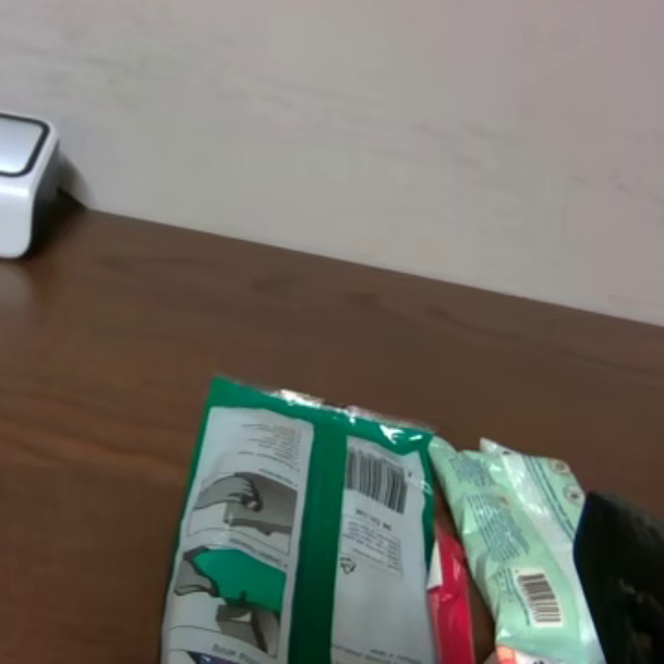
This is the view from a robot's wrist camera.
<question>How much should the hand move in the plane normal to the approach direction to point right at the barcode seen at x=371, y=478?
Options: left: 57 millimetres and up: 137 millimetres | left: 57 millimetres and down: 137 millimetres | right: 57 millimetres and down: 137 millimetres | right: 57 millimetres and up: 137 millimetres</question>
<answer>right: 57 millimetres and down: 137 millimetres</answer>
